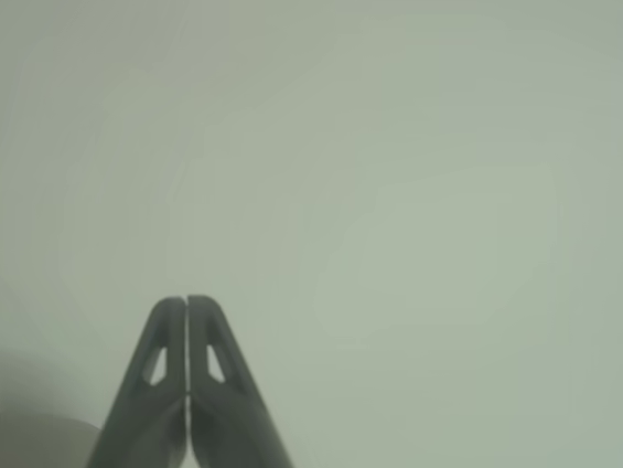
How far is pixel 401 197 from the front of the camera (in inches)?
31.27

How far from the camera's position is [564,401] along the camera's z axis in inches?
38.33

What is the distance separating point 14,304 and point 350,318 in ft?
1.777

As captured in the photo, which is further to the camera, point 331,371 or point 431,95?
point 331,371

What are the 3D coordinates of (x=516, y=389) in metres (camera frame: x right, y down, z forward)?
(0.336, 0.259, 0.954)

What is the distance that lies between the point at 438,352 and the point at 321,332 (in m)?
0.192

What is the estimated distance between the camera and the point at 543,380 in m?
0.950

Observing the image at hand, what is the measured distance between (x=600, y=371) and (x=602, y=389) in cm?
3.8

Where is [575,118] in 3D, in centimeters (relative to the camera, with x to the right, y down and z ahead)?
(33.3, -14.6, 77.6)

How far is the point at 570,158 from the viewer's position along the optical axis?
0.799 meters

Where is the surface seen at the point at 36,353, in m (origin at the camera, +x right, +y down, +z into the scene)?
(-0.464, 0.204, 0.840)

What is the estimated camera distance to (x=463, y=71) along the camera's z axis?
0.731 metres

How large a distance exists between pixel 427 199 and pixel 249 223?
0.248 meters

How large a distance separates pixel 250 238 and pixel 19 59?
1.302 feet

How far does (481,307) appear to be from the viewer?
884 millimetres

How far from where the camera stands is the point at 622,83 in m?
0.765

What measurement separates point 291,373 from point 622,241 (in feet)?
1.710

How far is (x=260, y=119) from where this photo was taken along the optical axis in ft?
2.365

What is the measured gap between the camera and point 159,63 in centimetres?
67.1

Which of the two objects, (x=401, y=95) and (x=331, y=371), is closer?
(x=401, y=95)

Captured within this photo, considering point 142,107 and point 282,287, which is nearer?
point 142,107
